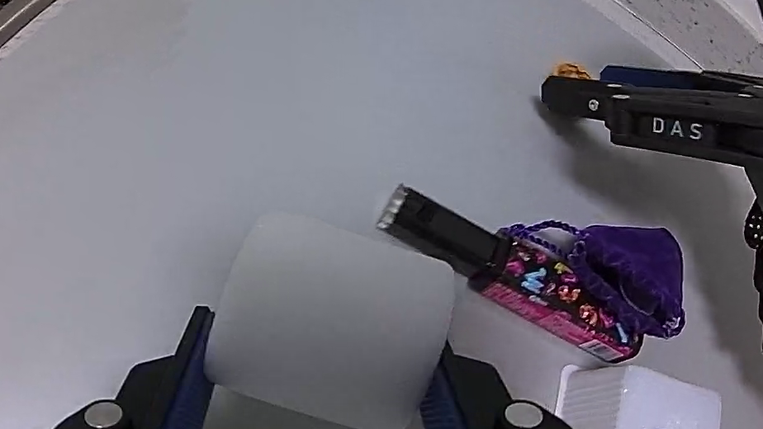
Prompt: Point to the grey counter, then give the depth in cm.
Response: (161,90), 21.5cm

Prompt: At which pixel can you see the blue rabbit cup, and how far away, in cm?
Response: Not in this picture.

